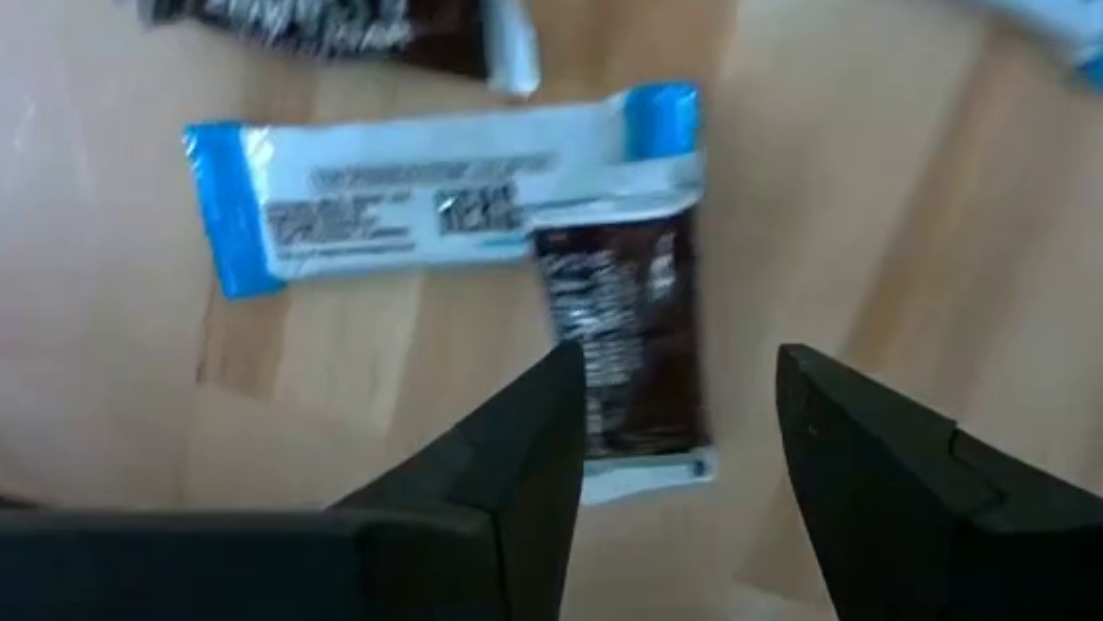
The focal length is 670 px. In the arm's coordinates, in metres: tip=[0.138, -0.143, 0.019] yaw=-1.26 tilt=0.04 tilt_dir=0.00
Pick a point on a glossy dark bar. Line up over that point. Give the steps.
Glossy dark bar: at (621, 336)
Spot straight below the gripper: (672, 314)
Error right in the image ≈ -0.010 m
Error up in the image ≈ -0.005 m
Image right, in the arm's axes = (cos(yaw), sin(yaw)) = (cos(-1.26), sin(-1.26)) = (0.306, -0.952)
Image up, in the arm's axes = (-sin(yaw), cos(yaw)) = (0.952, 0.306)
Move = error right × image right + error up × image up = -0.010 × (0.306, -0.952) + (-0.005) × (0.952, 0.306) = (-0.008, 0.008) m
Target = tip + move = (0.138, -0.143) + (-0.008, 0.008) = (0.130, -0.135) m
Distance to move = √((-0.008)² + 0.008²) = 0.011 m
Lined up already (within 0.02 m)? 0.011 < 0.02, so yes
